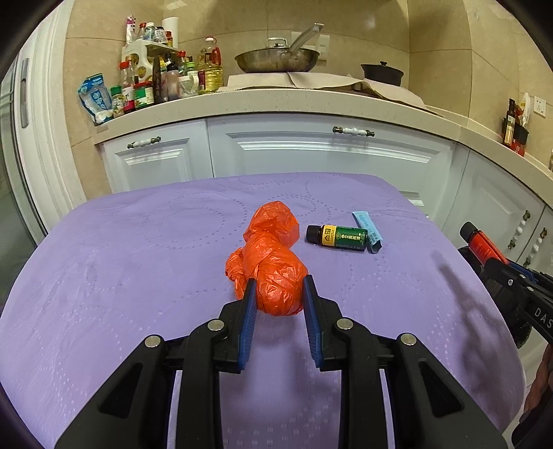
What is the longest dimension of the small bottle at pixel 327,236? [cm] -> roughly 6.8cm
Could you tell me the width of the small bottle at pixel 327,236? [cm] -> roughly 2.3cm
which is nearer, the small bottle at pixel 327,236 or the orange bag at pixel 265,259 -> the orange bag
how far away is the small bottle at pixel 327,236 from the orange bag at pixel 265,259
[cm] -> roughly 12.3cm
